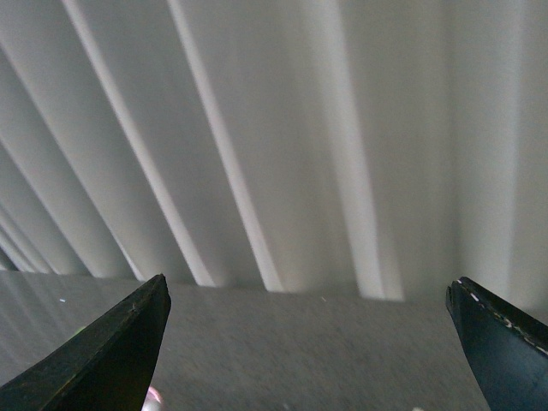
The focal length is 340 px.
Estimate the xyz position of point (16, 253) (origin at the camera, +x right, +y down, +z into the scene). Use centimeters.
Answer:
(-64.6, 11.1, 84.7)

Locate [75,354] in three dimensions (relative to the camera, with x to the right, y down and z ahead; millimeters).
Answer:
(-40, 29, 67)

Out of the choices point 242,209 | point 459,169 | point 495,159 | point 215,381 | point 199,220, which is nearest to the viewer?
point 495,159

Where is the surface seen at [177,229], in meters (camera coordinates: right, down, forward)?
(-0.160, 0.032, 0.565)

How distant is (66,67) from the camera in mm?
475

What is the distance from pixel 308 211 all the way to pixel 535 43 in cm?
30.2

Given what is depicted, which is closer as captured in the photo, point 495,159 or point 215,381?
point 495,159

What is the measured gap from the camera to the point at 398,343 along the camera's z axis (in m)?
0.40

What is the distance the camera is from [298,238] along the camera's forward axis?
19.94 inches

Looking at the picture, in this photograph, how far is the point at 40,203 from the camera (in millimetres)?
704

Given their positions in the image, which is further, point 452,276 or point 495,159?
point 452,276

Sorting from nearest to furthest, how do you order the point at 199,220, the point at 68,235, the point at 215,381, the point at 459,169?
1. the point at 459,169
2. the point at 215,381
3. the point at 199,220
4. the point at 68,235

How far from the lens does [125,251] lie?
650 mm

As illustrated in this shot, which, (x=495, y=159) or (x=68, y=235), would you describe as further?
(x=68, y=235)

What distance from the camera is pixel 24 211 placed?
28.10 inches

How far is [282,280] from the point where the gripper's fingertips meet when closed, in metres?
0.45

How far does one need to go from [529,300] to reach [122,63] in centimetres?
58.6

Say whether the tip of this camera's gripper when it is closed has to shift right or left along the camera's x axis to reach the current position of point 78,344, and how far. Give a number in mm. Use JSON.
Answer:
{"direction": "left", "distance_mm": 48}

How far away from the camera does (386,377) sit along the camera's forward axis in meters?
0.36

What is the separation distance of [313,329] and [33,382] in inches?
16.69

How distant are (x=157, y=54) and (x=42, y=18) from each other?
166 millimetres

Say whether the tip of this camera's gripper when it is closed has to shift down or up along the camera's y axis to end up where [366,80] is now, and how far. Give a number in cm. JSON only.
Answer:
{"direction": "up", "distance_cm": 15.5}

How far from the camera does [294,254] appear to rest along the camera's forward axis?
51.8 centimetres

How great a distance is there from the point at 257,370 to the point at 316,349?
0.08m

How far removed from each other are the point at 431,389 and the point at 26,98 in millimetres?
694

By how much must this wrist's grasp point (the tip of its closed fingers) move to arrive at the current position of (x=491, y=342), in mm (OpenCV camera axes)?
(44, 9, -19)

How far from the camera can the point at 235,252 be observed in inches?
23.40
